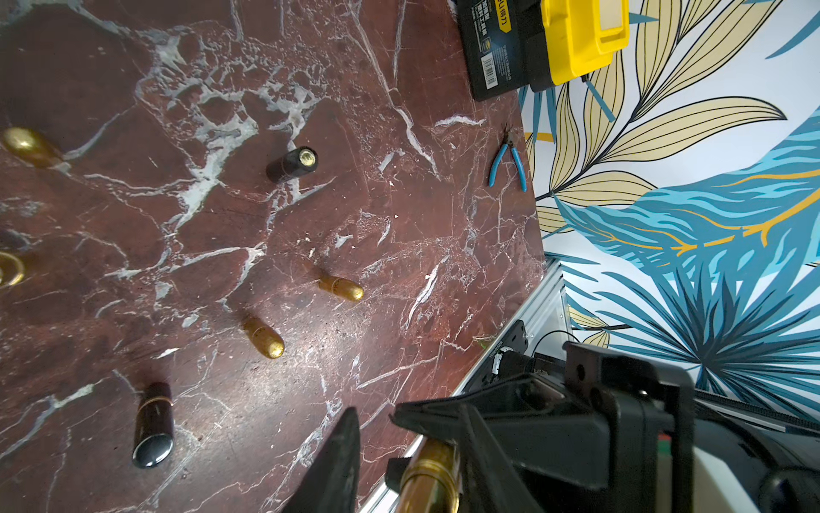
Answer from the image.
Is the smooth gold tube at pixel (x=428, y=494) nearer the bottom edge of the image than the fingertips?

yes

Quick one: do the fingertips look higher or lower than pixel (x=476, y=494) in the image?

higher

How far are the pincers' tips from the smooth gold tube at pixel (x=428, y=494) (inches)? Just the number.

0.8

